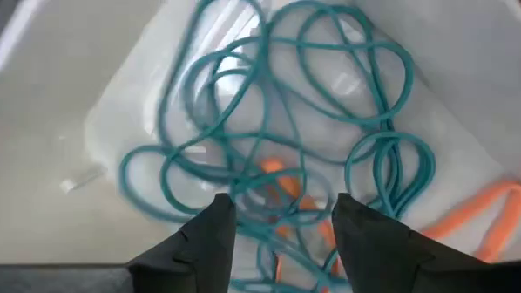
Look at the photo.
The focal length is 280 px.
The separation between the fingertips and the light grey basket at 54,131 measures 106 mm.
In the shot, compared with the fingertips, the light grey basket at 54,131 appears higher.
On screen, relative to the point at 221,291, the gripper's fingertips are higher.
